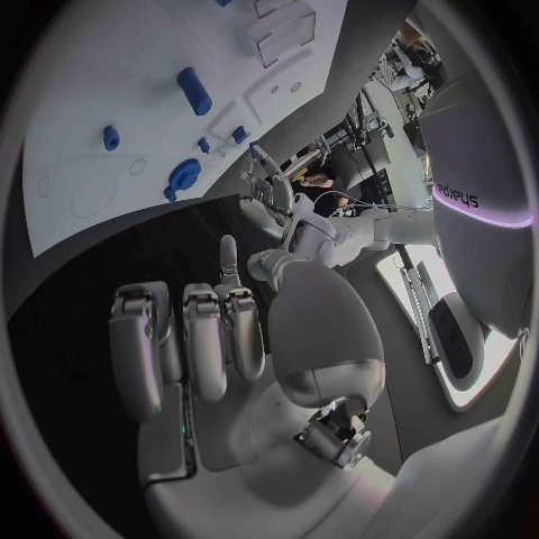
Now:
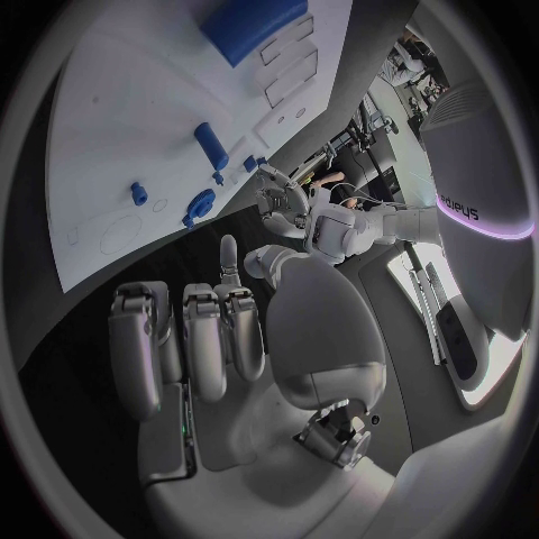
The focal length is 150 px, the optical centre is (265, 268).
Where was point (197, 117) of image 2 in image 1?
[181, 59]
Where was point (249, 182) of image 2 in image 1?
[238, 162]
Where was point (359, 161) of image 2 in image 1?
[355, 157]
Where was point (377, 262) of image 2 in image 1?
[366, 262]
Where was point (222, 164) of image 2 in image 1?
[204, 108]
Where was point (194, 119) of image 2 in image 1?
[178, 61]
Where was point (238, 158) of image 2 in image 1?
[227, 126]
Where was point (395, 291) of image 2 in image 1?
[384, 291]
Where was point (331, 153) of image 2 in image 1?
[326, 149]
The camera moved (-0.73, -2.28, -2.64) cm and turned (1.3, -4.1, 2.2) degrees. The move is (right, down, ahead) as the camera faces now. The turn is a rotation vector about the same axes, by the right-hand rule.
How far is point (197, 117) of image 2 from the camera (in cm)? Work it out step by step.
In image 1: (181, 59)
Lens distortion: too large to triangulate
Estimated depth ≈ 9.4 cm
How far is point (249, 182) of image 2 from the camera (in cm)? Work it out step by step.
In image 1: (238, 162)
Lens distortion: too large to triangulate
Estimated depth ≈ 41.5 cm
